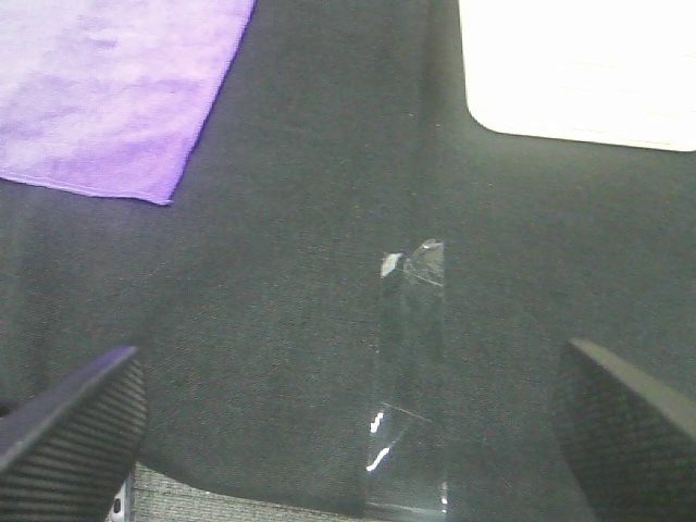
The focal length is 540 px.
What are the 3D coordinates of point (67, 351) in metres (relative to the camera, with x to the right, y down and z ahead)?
(-0.175, 0.068, 0.342)

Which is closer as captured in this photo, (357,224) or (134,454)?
(134,454)

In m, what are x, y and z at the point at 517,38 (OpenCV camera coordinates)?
(0.168, -0.203, 0.546)

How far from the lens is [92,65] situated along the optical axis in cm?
48.1

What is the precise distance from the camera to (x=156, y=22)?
51.3 cm

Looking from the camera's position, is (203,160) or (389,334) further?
(203,160)

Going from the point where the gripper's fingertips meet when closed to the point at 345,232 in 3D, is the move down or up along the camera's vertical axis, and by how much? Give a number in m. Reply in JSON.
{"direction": "up", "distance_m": 0.039}

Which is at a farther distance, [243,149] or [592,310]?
[243,149]

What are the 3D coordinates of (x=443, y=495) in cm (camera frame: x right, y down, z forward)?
(5.4, 14.4, 31.3)

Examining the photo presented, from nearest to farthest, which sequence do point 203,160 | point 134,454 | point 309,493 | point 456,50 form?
point 134,454, point 309,493, point 203,160, point 456,50

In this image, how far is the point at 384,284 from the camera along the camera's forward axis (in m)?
0.384

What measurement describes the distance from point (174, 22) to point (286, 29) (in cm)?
10.4

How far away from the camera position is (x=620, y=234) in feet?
1.392

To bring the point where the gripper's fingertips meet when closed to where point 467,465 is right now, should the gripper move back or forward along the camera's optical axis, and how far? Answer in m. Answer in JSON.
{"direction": "forward", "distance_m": 0.202}

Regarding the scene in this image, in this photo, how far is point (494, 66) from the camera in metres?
0.520

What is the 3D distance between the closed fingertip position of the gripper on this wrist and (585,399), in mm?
48

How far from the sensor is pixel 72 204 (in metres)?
0.404

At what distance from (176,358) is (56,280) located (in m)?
0.103

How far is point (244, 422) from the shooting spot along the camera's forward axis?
0.326 m

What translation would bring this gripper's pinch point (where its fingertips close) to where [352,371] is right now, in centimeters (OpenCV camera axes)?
(0.3, 5.1, 22.8)

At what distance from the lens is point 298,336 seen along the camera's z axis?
35.9 cm

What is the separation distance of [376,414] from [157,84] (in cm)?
33.5

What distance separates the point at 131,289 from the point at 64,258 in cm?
5.5

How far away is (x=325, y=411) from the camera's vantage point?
0.333 metres

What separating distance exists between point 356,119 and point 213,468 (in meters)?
0.297

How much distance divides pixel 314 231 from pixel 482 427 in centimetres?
17.7

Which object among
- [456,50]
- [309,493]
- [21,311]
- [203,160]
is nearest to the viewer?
[309,493]
